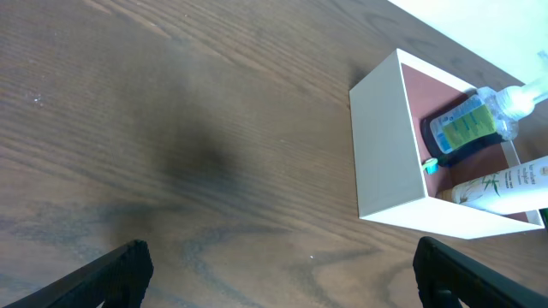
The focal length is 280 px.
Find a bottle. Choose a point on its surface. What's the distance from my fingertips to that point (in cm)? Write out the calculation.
Where the fingertips would meet: pixel (273, 252), depth ≈ 9.5 cm
Bottle: pixel (476, 125), depth ≈ 35.9 cm
Ahead = object depth − fingertip depth = 35.9 − 9.5 = 26.4 cm
Right of the fingertips ≈ 26.2 cm
Down from the fingertips ≈ -7.1 cm
Straight-line distance = √(ahead² + right² + down²) = √(26.4² + 26.2² + (-7.1)²) = 37.9 cm
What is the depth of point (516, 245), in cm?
43.7
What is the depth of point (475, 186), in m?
0.337
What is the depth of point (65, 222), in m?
0.204
